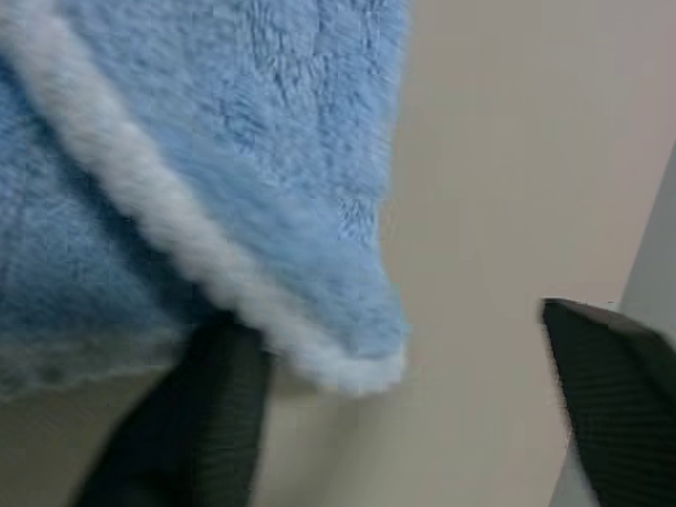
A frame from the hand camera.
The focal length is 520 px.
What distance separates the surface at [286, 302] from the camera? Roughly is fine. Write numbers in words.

nine centimetres

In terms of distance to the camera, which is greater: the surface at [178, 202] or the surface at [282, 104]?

the surface at [282, 104]

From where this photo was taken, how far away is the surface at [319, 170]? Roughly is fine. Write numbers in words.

ten centimetres

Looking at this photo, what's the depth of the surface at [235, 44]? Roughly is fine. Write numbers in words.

nine centimetres

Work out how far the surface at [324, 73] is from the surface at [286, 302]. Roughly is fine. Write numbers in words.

five centimetres

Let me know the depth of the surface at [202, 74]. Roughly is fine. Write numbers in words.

eight centimetres

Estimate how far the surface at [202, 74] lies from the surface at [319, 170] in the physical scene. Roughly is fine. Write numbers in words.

three centimetres

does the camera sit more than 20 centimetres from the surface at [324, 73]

nope

